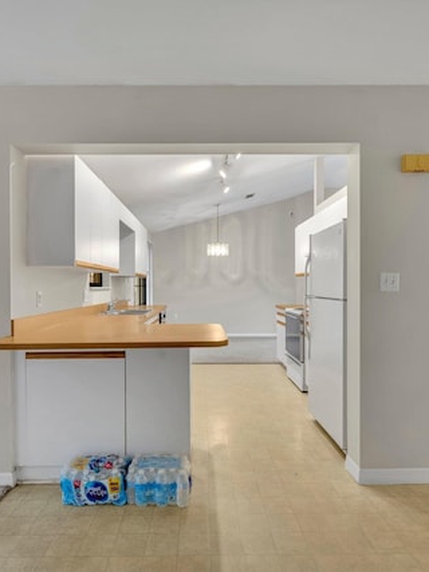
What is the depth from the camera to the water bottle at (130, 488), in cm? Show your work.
Edges: (131, 472), (131, 504)
Real span across the line of sight ≈ 17.6 cm
Apparent span = 504 - 472 = 32 px
Focal length ≈ 430 px
Distance from the camera = focal length * real span / apparent span = 430 * 17.6 / 32 = 236.5 cm
